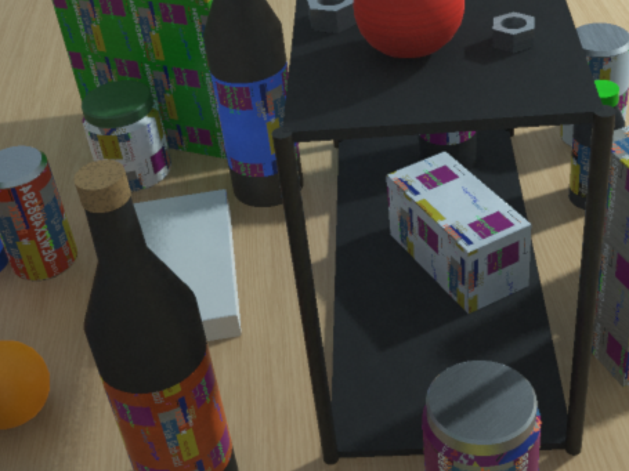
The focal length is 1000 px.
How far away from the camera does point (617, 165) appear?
2.336ft

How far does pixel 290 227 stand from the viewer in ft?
2.074

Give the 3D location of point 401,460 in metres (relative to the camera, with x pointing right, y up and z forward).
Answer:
(0.068, -0.175, 0.780)

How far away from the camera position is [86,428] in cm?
83.9

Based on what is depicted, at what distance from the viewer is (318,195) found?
3.453 feet

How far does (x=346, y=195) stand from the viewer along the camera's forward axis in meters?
1.034

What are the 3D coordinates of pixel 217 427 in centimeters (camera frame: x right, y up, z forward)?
(-6.9, -13.7, 71.8)

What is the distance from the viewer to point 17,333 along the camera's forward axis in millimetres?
938

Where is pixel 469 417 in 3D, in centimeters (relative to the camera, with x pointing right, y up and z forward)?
(9.9, -11.7, 64.3)

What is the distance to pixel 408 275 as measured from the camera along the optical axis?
93.1cm

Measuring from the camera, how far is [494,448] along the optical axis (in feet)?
2.068

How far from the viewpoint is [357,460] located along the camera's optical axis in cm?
78.5
